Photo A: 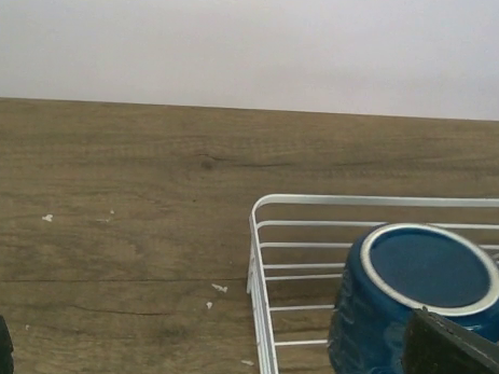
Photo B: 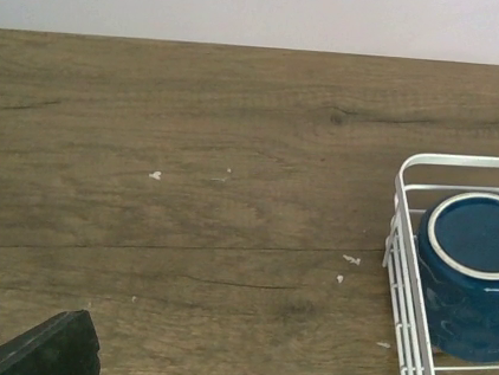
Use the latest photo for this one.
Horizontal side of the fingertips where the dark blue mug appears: right
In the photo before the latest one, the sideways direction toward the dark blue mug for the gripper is right.
